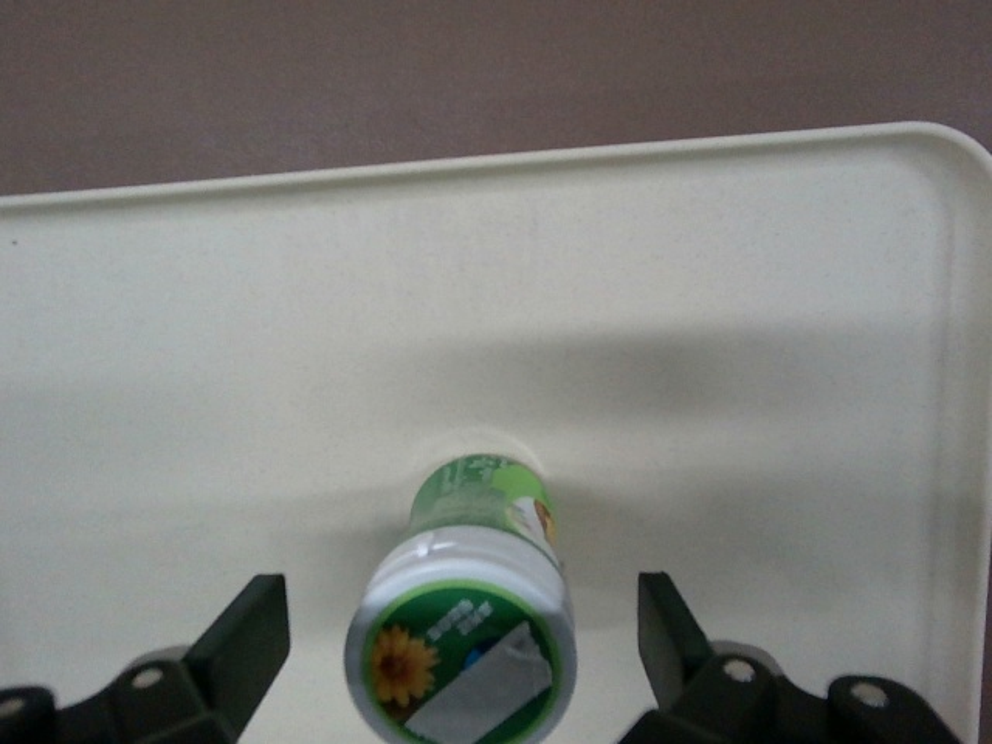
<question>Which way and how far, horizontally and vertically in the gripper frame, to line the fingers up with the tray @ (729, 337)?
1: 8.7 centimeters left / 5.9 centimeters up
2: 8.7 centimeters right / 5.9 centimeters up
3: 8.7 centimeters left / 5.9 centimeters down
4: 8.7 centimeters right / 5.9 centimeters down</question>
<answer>2: 8.7 centimeters right / 5.9 centimeters up</answer>
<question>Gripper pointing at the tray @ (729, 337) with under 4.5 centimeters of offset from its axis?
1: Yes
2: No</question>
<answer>2: No</answer>
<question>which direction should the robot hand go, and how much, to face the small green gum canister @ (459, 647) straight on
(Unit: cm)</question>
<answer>0.0 centimeters left / 0.6 centimeters down</answer>
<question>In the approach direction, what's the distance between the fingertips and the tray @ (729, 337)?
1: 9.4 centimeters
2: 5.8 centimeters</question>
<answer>2: 5.8 centimeters</answer>
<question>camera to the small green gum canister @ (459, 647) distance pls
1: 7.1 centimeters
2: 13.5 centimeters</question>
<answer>2: 13.5 centimeters</answer>
